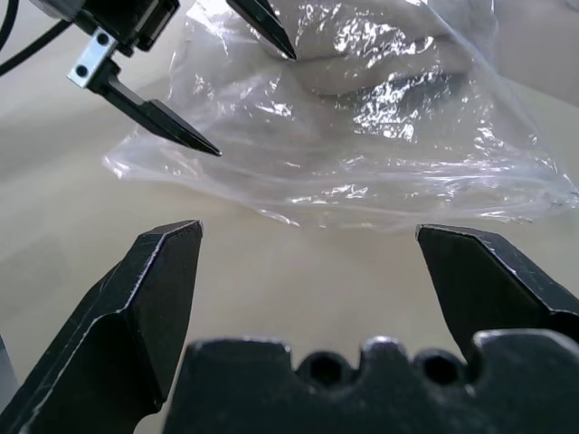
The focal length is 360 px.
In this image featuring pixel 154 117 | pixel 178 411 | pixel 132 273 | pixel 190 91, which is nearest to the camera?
pixel 178 411

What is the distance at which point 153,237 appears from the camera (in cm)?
7.6

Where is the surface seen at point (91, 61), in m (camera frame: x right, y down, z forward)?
(-0.093, -0.075, 0.171)

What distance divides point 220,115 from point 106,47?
8.8 cm

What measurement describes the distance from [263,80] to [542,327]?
0.234 meters

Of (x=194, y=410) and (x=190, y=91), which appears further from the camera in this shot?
(x=190, y=91)

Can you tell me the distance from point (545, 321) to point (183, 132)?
0.178 meters

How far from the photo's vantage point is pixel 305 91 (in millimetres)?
245

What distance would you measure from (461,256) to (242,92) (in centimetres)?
21.2

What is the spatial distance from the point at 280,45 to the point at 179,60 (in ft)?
0.354

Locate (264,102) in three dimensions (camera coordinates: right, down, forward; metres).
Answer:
(-0.014, -0.079, 0.246)

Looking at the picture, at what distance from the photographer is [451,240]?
8.4 cm

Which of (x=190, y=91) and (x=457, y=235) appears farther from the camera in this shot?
(x=190, y=91)

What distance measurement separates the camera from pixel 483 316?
0.238 feet

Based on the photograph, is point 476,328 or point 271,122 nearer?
point 476,328

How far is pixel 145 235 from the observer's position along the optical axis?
7.7 centimetres

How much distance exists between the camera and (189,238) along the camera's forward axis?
9.1cm

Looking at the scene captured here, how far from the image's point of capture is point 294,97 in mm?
244

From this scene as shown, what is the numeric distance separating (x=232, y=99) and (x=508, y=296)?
22.6 centimetres

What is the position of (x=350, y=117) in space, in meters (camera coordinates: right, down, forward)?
(0.042, -0.064, 0.228)

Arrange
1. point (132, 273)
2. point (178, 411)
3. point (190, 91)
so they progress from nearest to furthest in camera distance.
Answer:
point (178, 411) < point (132, 273) < point (190, 91)

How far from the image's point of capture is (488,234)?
0.077 metres

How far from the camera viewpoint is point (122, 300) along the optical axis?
2.34 inches
